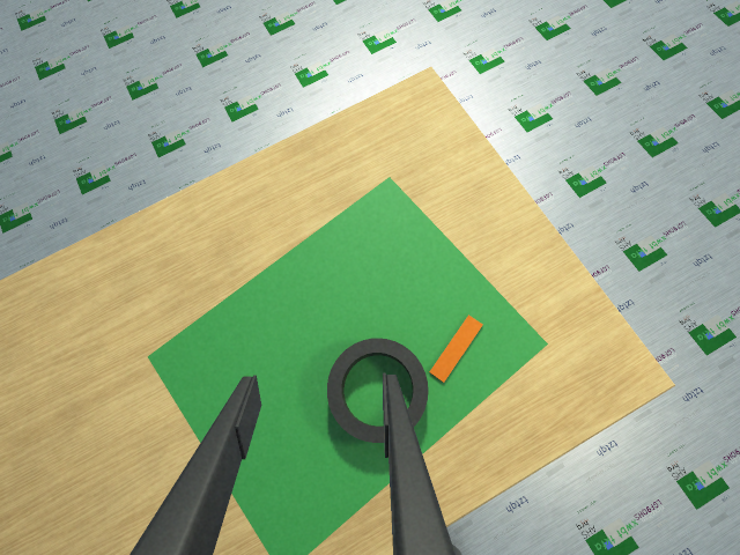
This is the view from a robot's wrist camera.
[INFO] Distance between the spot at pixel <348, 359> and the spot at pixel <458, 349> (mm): 124
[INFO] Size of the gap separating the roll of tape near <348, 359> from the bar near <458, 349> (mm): 6
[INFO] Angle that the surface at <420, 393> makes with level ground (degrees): 0
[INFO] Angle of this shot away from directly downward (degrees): 18
